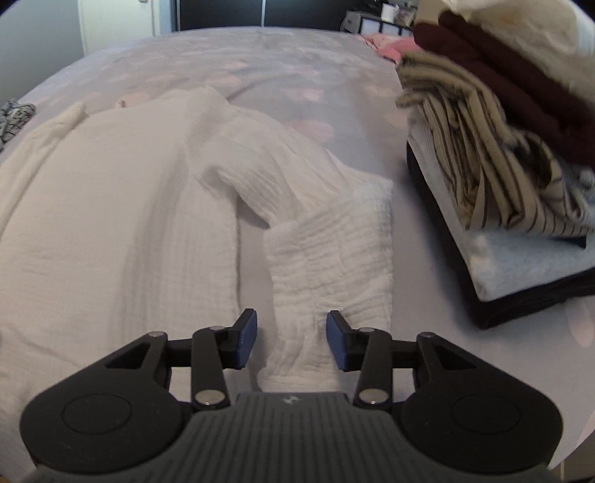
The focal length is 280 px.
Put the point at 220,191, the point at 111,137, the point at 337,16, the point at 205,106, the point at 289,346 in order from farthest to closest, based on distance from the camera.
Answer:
1. the point at 337,16
2. the point at 205,106
3. the point at 111,137
4. the point at 220,191
5. the point at 289,346

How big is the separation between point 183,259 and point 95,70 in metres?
0.979

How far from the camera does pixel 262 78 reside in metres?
0.472

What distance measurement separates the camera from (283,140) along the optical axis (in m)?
0.289

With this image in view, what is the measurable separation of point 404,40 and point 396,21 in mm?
926

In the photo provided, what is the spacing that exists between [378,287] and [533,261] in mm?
108

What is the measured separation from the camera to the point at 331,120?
37.3 centimetres

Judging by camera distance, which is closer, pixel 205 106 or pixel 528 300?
pixel 528 300

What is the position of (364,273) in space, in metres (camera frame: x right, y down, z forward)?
(0.041, 0.013, 0.155)

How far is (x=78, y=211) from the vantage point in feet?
0.717

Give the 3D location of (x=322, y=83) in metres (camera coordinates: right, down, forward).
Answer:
(0.057, -0.331, 0.480)

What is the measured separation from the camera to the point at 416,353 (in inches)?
3.25

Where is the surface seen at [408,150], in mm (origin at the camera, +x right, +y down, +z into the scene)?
(131, -113, 282)

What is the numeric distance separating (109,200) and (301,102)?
0.324 meters

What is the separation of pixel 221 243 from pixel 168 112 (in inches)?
11.26

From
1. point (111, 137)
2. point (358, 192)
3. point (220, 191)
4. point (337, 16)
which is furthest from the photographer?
point (337, 16)

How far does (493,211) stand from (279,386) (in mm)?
157

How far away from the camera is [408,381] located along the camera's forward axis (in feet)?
0.474

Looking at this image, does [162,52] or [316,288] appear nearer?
[316,288]

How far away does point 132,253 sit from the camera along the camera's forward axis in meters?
0.195

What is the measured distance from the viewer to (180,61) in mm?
588

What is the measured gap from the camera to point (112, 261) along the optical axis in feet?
0.613

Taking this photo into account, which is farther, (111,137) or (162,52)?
(162,52)
